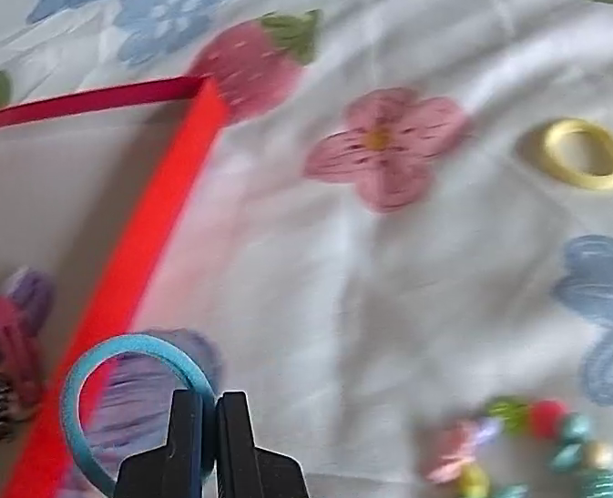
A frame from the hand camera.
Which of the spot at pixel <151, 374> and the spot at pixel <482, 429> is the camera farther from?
The spot at pixel <151, 374>
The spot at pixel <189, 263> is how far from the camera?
245 mm
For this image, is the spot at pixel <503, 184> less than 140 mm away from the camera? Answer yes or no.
No
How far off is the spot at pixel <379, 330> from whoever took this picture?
202 mm
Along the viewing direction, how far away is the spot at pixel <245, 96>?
336 mm
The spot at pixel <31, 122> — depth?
334 mm
